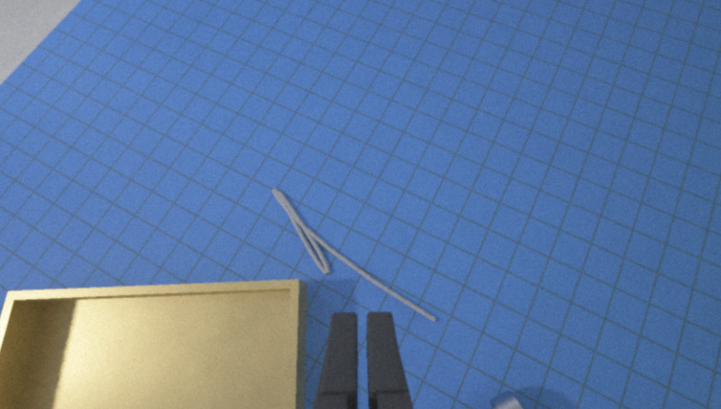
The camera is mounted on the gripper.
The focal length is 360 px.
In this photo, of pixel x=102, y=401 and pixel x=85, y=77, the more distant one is pixel x=85, y=77.
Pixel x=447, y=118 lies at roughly 379 mm from the camera.
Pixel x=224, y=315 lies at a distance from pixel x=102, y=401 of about 119 mm.
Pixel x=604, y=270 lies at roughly 320 mm from the camera.
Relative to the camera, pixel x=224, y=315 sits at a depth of 334 mm.
